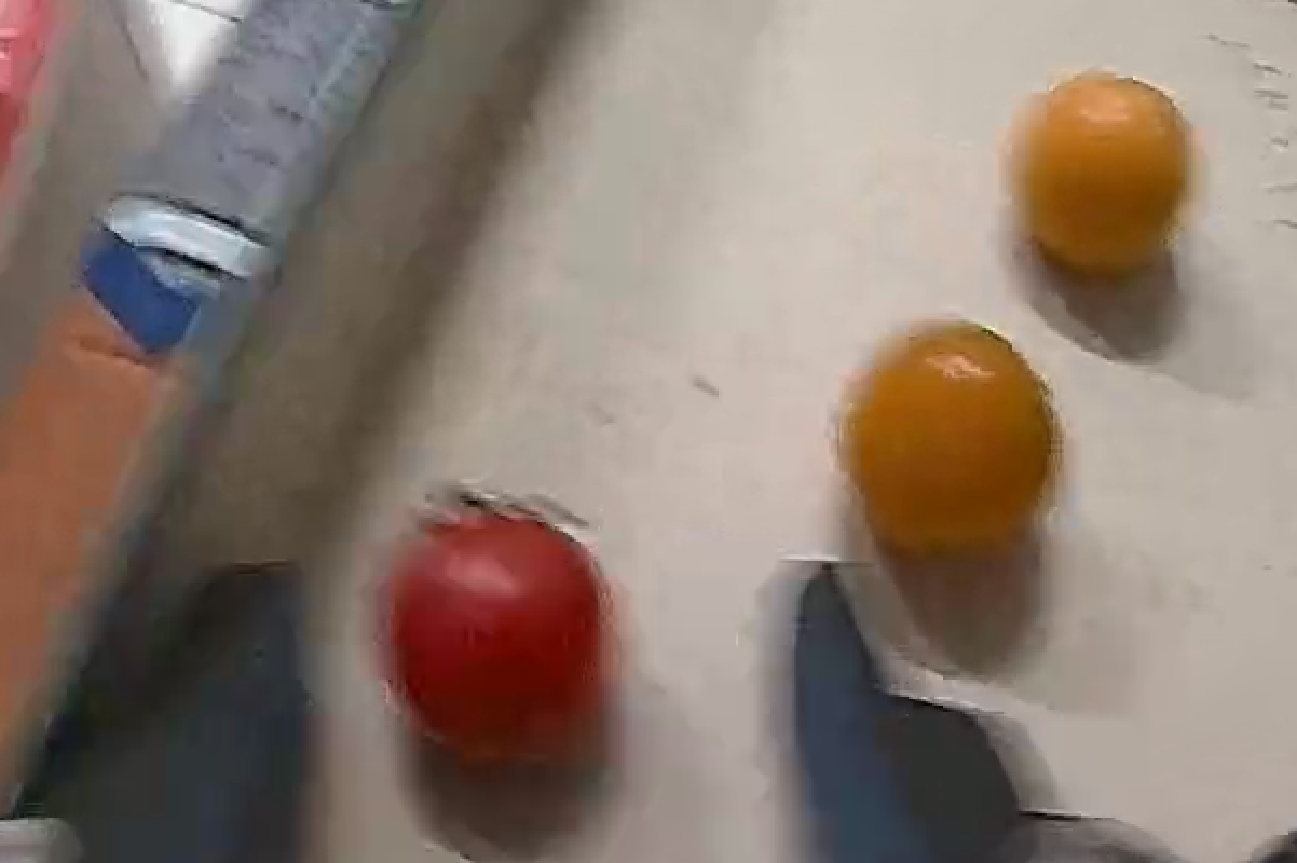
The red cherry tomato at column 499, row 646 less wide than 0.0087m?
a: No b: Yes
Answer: a
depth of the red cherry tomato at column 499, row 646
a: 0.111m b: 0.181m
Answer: a
